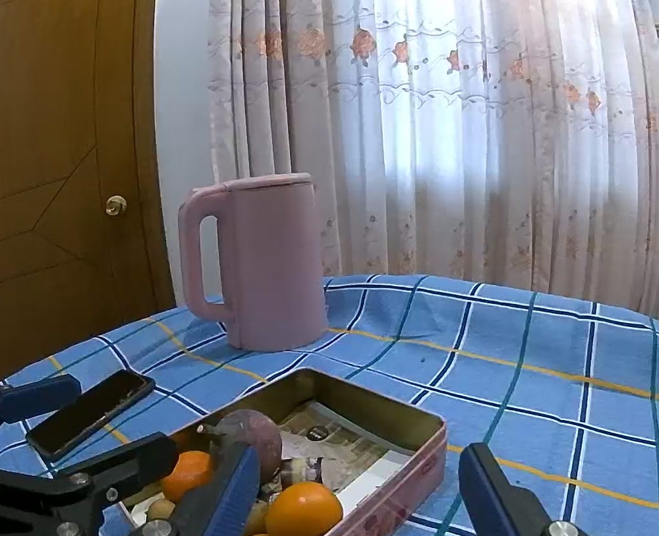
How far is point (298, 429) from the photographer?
32.6 centimetres

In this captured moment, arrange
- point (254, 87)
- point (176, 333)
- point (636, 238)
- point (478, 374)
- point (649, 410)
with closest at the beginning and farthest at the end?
point (649, 410) < point (478, 374) < point (176, 333) < point (254, 87) < point (636, 238)

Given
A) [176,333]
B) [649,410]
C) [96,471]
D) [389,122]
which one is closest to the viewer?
[96,471]

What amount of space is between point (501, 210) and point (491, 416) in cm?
123.0

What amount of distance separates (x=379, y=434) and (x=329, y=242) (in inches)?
35.09

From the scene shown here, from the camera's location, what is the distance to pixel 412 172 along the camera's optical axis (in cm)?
128.5

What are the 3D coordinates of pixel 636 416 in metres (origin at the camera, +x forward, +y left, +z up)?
(0.279, -0.288, -0.125)

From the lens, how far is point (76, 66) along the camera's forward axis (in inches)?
34.67

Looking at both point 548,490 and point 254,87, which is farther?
point 254,87

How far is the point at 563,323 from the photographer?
0.40m

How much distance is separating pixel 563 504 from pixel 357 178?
106.4 cm

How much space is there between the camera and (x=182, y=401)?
38.3 cm

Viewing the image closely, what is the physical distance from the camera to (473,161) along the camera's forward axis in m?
1.32

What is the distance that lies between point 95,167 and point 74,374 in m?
0.78

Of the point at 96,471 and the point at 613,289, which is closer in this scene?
the point at 96,471

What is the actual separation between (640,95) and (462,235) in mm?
1498

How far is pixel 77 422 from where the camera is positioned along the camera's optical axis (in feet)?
1.12

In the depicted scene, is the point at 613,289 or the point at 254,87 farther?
the point at 613,289

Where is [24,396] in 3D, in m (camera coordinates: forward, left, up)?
(0.163, 0.165, -0.058)

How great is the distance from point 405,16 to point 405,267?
0.86 metres

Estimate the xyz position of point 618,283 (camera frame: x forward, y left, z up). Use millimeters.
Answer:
(1701, -1473, -10)

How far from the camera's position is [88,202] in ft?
3.24

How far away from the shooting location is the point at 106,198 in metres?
1.01
